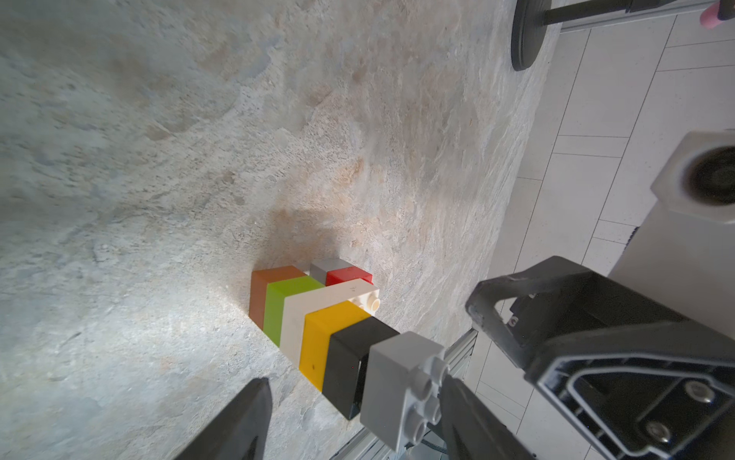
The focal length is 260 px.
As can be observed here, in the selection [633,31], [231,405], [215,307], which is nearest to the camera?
[231,405]

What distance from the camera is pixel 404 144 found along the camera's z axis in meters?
0.242

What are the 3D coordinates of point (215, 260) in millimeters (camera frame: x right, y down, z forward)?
(-78, 10, 142)

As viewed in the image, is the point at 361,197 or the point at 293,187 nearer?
the point at 293,187

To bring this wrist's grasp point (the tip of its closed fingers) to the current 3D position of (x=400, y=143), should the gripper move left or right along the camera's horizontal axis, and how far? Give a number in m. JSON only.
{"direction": "right", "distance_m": 0.040}

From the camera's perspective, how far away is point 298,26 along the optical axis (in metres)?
0.140

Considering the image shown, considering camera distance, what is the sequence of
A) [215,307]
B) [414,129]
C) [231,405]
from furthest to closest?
[414,129] → [215,307] → [231,405]

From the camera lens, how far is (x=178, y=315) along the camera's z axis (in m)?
0.136

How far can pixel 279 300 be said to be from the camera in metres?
0.142

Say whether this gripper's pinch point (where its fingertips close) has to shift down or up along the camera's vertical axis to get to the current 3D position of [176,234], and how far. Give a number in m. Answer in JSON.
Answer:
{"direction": "up", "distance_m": 0.054}

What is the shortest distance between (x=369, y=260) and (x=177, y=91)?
185 millimetres

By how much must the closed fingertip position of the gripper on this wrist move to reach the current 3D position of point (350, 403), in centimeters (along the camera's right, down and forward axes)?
(-0.3, 1.5, 1.6)

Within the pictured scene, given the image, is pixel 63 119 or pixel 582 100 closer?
pixel 63 119

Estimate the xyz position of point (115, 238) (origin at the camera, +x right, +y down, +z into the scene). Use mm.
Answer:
(-102, -1, 109)

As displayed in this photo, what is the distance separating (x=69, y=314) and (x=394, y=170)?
22.3 cm

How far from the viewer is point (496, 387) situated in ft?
2.370

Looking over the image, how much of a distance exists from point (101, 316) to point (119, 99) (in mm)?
86

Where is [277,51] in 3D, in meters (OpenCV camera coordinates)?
(-0.042, -0.094, 0.136)

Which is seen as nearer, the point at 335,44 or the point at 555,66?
the point at 335,44

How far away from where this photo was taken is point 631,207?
0.538 metres

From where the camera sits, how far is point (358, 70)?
178mm

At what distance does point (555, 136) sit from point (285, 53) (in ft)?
2.258

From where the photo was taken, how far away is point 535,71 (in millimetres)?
489

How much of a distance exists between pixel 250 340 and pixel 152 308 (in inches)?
2.52

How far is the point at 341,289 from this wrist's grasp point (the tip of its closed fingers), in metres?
0.069

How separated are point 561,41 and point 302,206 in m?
0.735

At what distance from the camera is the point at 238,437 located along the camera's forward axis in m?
0.069
